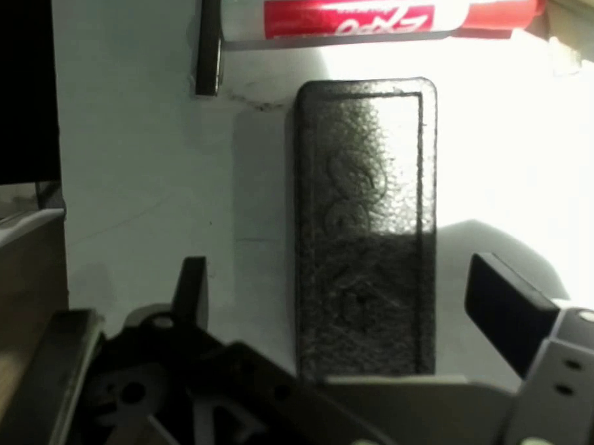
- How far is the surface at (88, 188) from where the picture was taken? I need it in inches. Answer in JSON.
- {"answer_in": 8.3}
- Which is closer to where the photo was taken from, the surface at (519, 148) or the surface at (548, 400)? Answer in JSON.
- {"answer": "surface at (548, 400)"}
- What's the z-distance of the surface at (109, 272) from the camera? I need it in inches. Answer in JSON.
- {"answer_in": 8.3}
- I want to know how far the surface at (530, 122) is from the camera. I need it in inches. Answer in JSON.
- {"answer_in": 7.9}
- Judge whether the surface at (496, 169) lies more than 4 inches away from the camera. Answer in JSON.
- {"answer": true}
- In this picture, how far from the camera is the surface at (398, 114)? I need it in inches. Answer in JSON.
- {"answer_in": 7.5}
